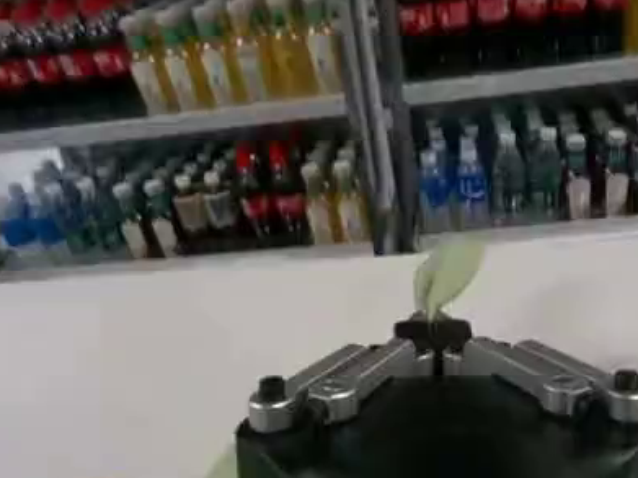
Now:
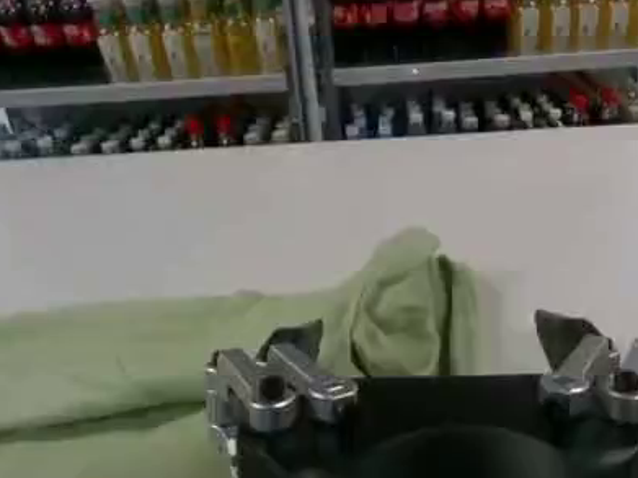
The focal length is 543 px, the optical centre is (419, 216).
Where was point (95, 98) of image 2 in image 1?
[133, 134]
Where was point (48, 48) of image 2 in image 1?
[79, 80]
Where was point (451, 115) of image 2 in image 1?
[551, 133]
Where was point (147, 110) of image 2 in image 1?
[195, 139]
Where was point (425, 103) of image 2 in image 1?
[517, 118]
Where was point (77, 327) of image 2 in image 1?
out of view
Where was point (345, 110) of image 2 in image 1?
[418, 131]
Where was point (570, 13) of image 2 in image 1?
out of view
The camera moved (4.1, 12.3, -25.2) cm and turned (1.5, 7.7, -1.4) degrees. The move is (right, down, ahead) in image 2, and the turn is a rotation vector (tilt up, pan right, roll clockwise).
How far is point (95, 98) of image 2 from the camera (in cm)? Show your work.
Same point in image 1: (133, 134)
Lens distortion: small
Corrected for the turn = (133, 134) rotated by (-1.5, -7.7, 1.4) degrees = (36, 134)
Shift in x = 36 - 95 = -59 px
Pixels from centre = 36 - 419 = -383 px
Depth = (focal length * move right - pixels from centre * move ahead) / shift = (543 * 4.1 - (-383) * (-25.2)) / (-59) = (2226.3 - 9651.6) / (-59) = -7425.3 / (-59) = 125.9 cm
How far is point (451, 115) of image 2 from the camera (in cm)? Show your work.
Same point in image 1: (551, 133)
Lens distortion: small
Corrected for the turn = (551, 133) rotated by (-1.5, -7.7, 1.4) degrees = (477, 152)
Shift in y = 152 - 115 = 37 px
Pixels from centre = 152 - 216 = -64 px
Depth = (focal length * move down - pixels from centre * move ahead) / shift = (543 * 12.3 - (-64) * (-25.2)) / 37 = (6678.9 - 1612.8) / 37 = 5066.1 / 37 = 136.9 cm
